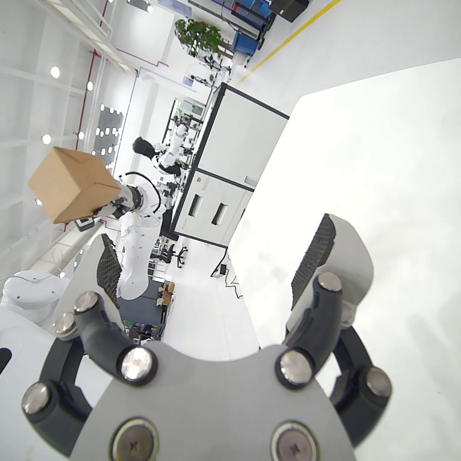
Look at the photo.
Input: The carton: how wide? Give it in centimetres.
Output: ~10.7 centimetres
